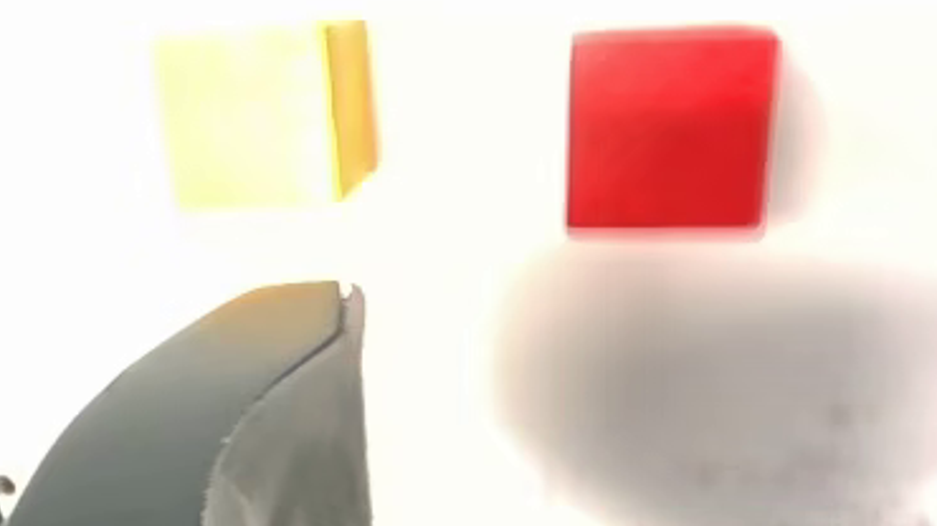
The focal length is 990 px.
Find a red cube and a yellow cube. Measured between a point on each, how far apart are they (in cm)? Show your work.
Red cube: at (669, 104), depth ≈ 20.0 cm
Yellow cube: at (264, 107), depth ≈ 21.4 cm
Offset in the image plane ≈ 8.3 cm
Depth offset = 21.4 - 20.0 = 1.4 cm
Total distance = √(offset in the image plane² + depth offset²) = √(8.3² + 1.4²) = 8.4 cm
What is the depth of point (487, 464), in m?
0.28
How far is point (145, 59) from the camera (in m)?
0.26
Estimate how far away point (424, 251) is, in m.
0.26
